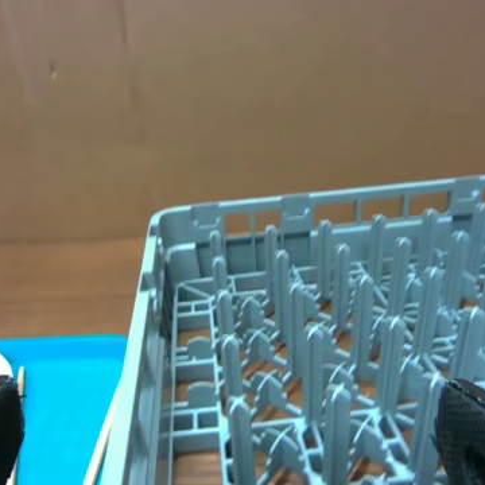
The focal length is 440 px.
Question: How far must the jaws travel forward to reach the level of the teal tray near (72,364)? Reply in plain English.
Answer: The gripper's remaining advance to be level with the teal tray near (72,364) is 24.2 centimeters.

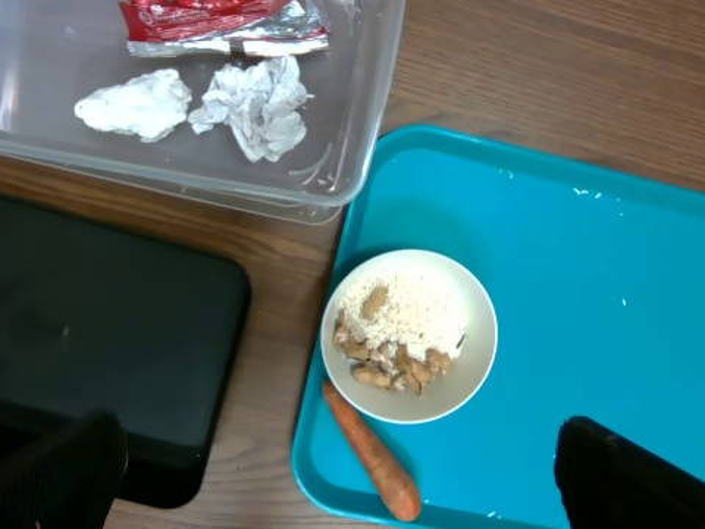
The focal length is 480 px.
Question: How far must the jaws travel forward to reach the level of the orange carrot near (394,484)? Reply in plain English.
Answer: The gripper's remaining advance to be level with the orange carrot near (394,484) is 17.4 centimeters.

